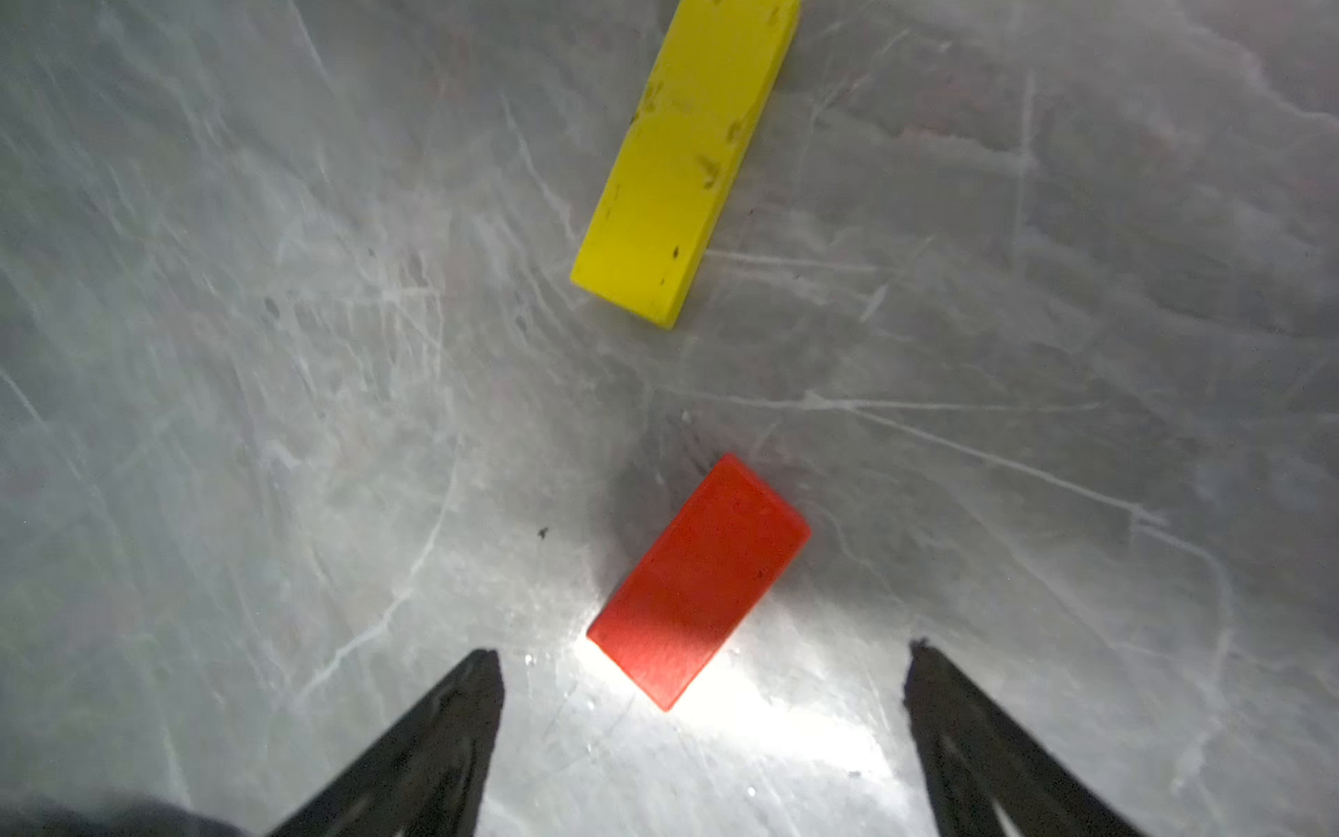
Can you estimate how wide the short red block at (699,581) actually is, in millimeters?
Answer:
29mm
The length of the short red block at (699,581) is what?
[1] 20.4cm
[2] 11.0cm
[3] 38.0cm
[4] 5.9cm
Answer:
[4]
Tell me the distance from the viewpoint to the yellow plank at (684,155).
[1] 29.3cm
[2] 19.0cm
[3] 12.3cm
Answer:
[3]
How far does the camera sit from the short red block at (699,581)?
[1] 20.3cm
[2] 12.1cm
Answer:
[2]
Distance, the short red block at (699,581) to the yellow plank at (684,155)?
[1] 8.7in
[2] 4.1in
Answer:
[2]
